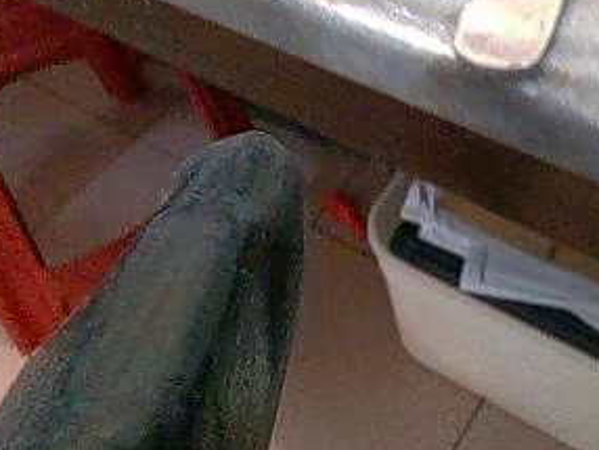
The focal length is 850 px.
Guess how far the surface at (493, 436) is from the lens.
~799 mm

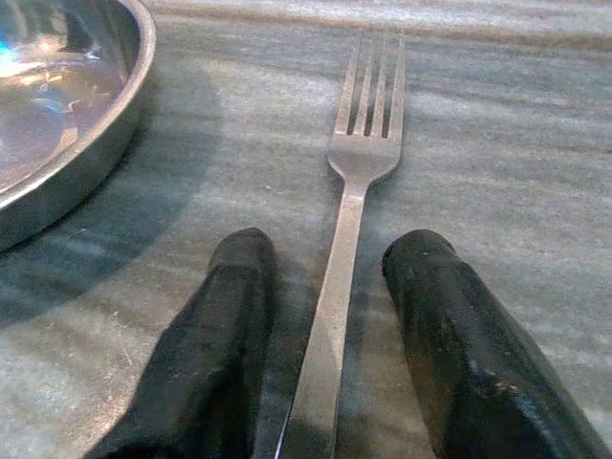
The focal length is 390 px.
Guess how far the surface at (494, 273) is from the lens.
~98 mm

